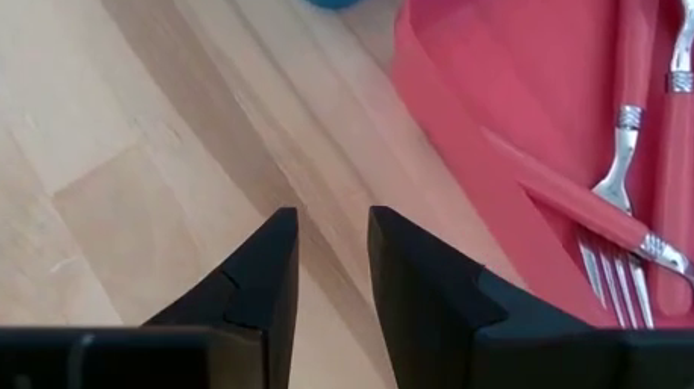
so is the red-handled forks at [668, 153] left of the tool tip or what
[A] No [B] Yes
[A] No
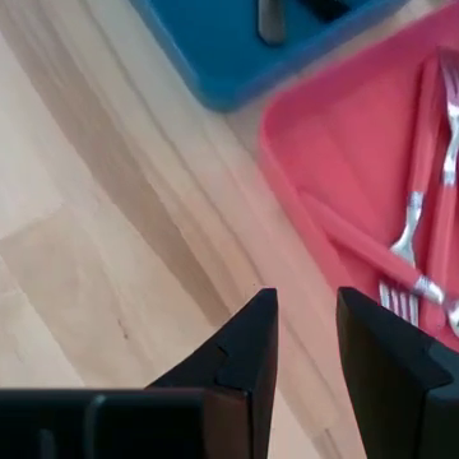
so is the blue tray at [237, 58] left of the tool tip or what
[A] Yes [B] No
[A] Yes
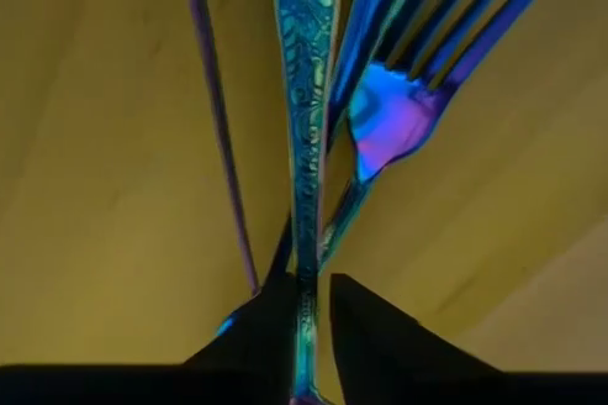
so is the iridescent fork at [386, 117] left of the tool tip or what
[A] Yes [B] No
[B] No
